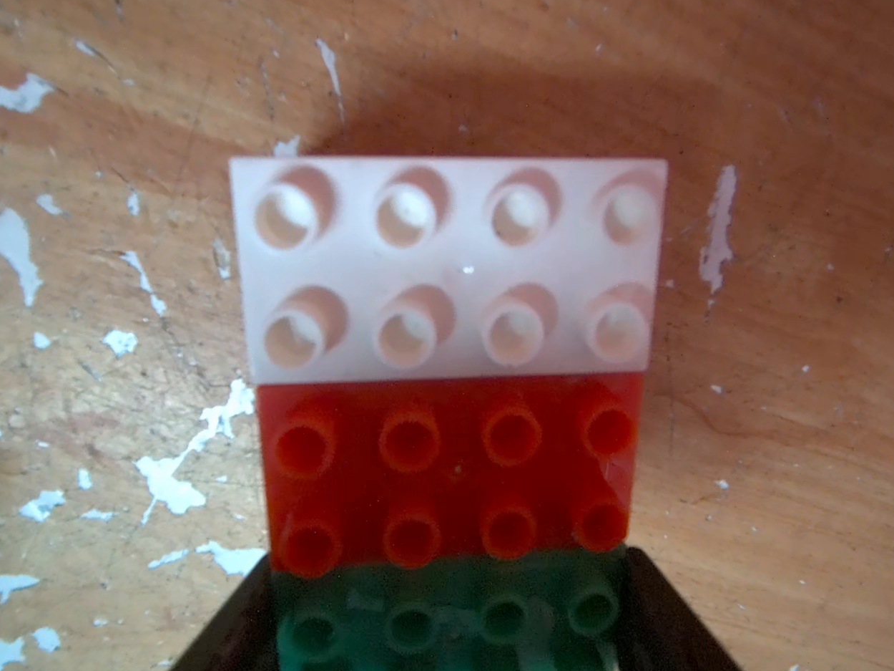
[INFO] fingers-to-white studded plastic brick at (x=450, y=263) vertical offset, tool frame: up 6 centimetres
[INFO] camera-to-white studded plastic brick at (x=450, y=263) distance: 8 centimetres
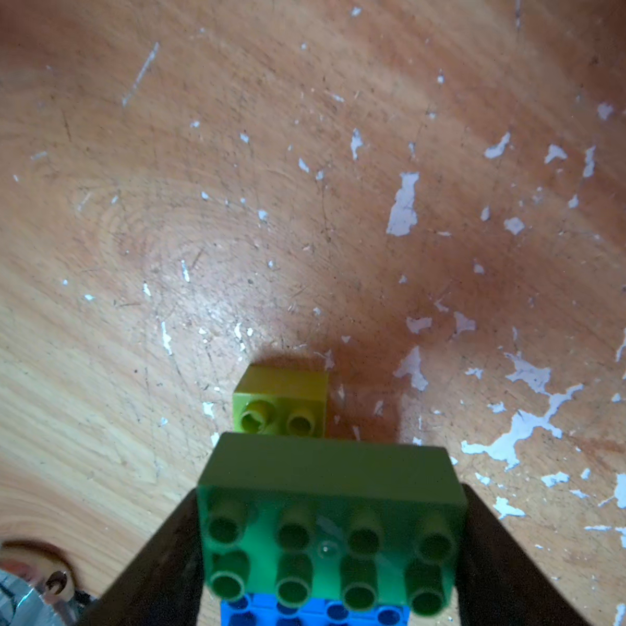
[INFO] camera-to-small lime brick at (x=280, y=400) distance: 12 centimetres
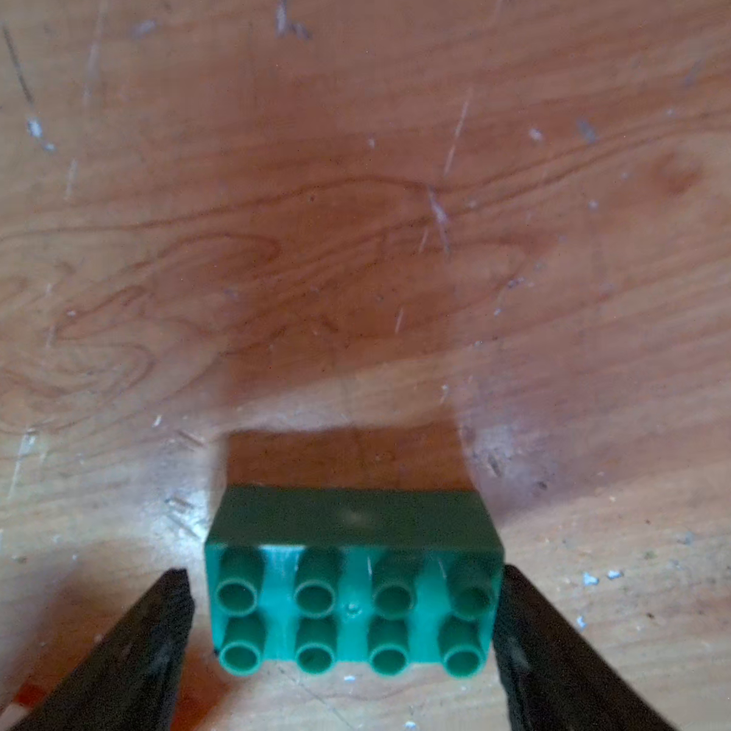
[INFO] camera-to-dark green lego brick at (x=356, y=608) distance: 9 centimetres
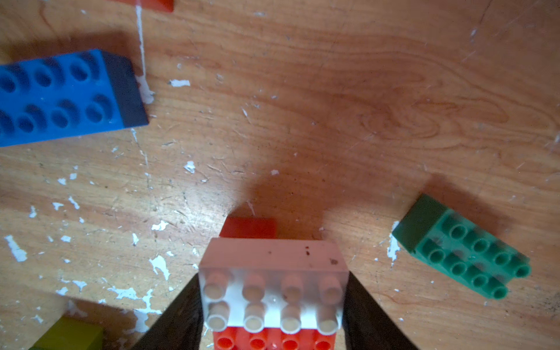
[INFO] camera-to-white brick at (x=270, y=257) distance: 8 centimetres
